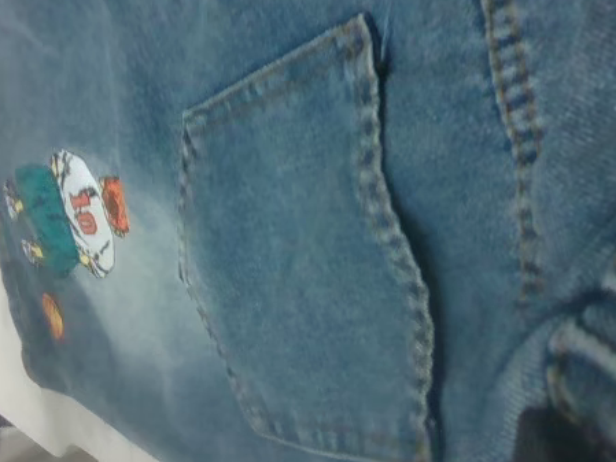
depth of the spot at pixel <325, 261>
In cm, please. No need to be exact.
around 25 centimeters

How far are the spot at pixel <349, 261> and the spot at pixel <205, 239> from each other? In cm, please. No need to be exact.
around 8 centimeters

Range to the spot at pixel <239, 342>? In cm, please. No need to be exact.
around 31 centimeters

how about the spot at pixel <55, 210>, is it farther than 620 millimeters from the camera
nope

